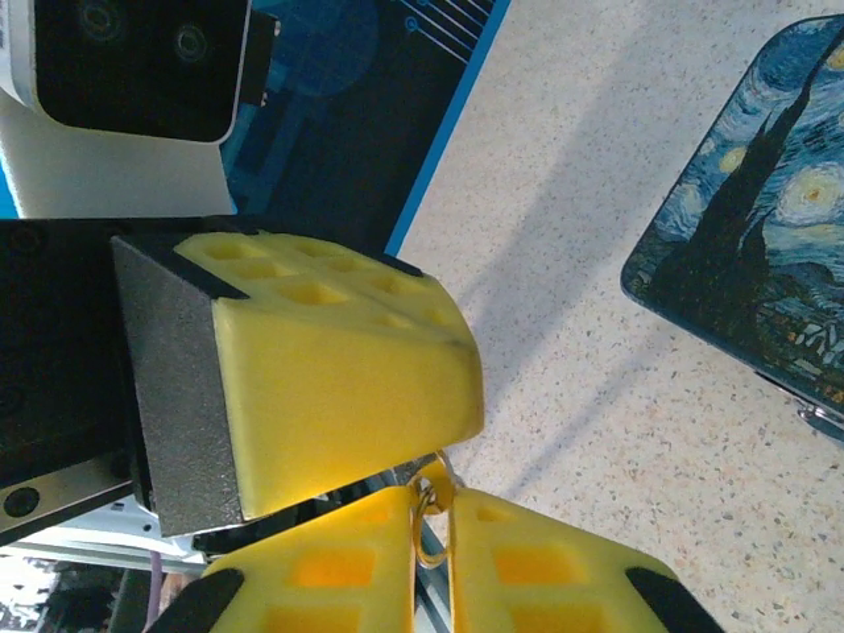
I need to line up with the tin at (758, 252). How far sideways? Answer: 12 cm right, more or less.
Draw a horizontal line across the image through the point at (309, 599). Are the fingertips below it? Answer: No.
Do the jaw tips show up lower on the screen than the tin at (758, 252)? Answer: Yes.
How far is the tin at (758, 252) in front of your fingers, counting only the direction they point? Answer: About 11 cm along the axis.
